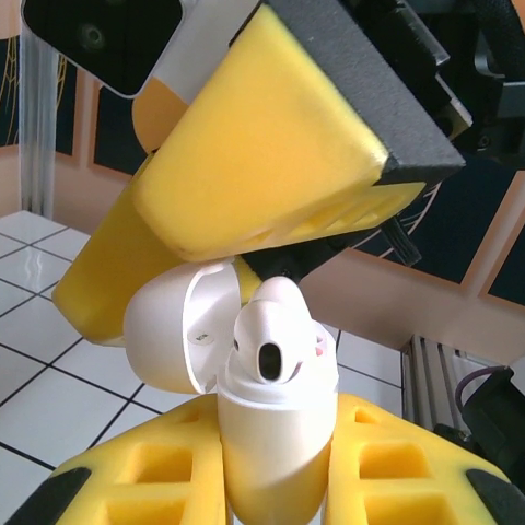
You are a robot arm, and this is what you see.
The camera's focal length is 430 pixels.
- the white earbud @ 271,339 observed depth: 0.068 meters.
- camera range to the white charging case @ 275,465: 0.068 meters.
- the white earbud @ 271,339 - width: 0.014 meters.
